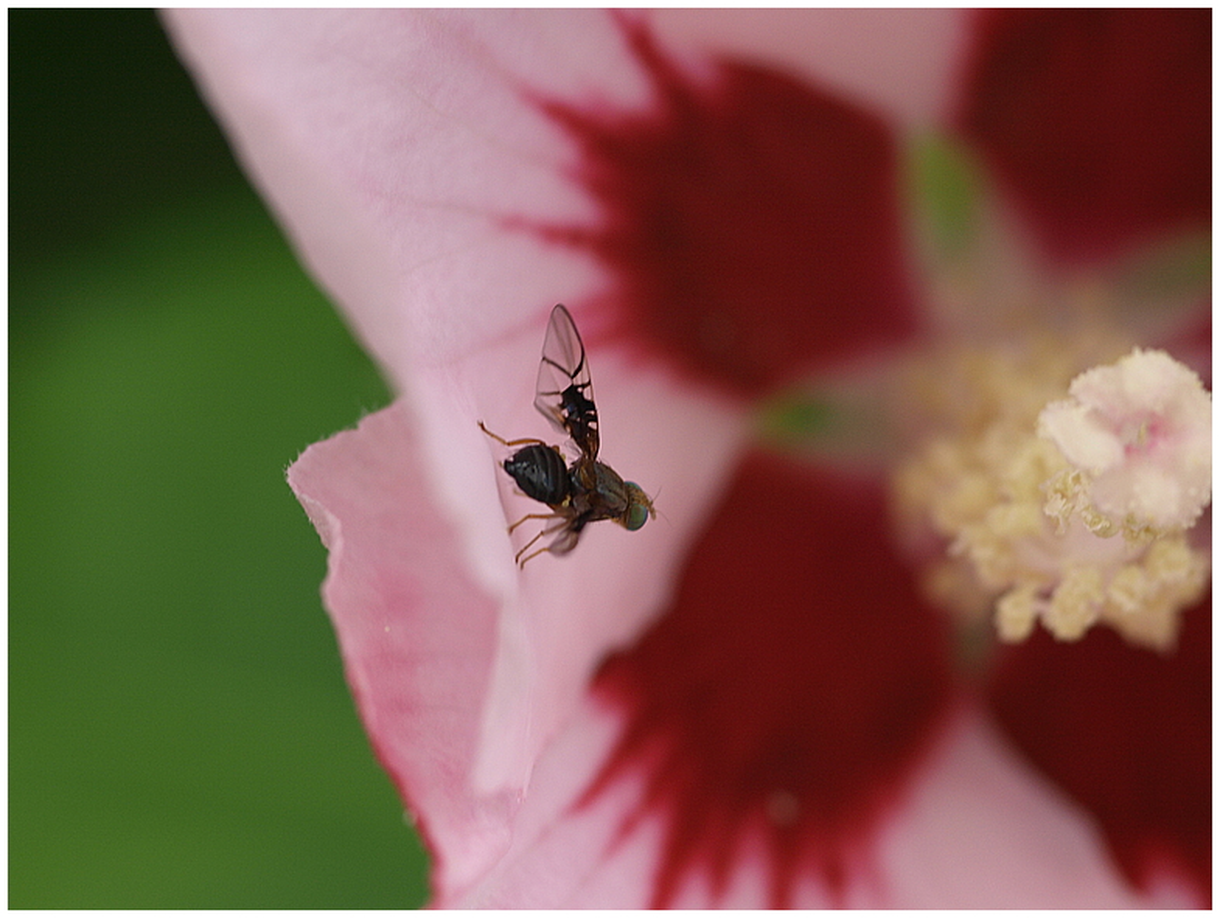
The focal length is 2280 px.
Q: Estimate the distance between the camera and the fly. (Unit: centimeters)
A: The depth is 7.0 centimeters.
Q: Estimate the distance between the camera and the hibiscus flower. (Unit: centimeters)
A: The depth is 8.7 centimeters.
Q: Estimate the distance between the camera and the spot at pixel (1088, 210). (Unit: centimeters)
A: The depth is 8.9 centimeters.
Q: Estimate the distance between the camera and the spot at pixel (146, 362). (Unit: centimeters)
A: The depth is 10.2 centimeters.
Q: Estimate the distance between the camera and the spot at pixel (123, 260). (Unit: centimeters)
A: The depth is 10.5 centimeters.
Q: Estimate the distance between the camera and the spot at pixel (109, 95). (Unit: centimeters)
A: The depth is 10.6 centimeters.
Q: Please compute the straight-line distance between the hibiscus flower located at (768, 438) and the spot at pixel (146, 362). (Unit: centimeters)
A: Best guess: 3.1 centimeters.
